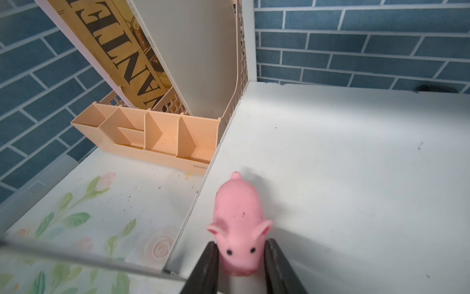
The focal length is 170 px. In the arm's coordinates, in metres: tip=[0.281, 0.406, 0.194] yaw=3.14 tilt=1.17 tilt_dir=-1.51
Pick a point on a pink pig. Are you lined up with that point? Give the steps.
Pink pig: at (238, 211)
Going straight down, the gripper lands at: (237, 246)
Gap right in the picture ≈ 0.004 m
Gap up in the picture ≈ 0.009 m
Picture right, in the arm's axes = (cos(yaw), sin(yaw)) = (cos(3.14), sin(3.14)) = (-1.000, 0.002)
Picture up, in the arm's axes = (-sin(yaw), cos(yaw)) = (-0.002, -1.000)
Move = gap right × picture right + gap up × picture up = 0.004 × (-1.000, 0.002) + 0.009 × (-0.002, -1.000) = (-0.004, -0.009) m
Goal = tip + move = (0.281, 0.406) + (-0.004, -0.009) = (0.277, 0.397) m
Length of the move = √((-0.004)² + (-0.009)²) = 0.010 m
Lined up (within 0.02 m)? 0.010 < 0.02, so yes
